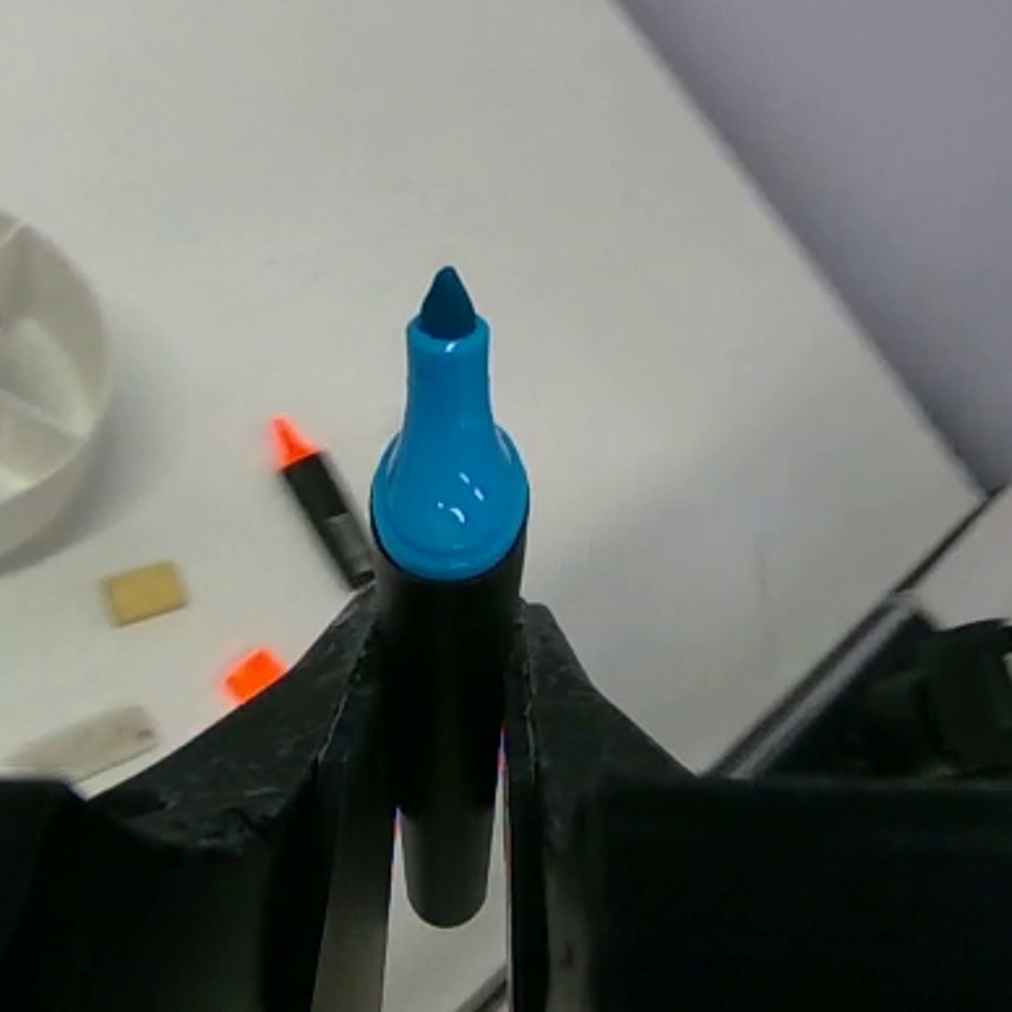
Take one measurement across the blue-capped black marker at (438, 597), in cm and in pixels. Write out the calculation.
True span ≈ 1.6 cm
Edge pixels: (379, 597), (517, 597)
Apparent span = 517 − 379 = 138 px
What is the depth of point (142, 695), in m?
0.469
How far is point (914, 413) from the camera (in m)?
0.789
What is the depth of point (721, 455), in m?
0.683
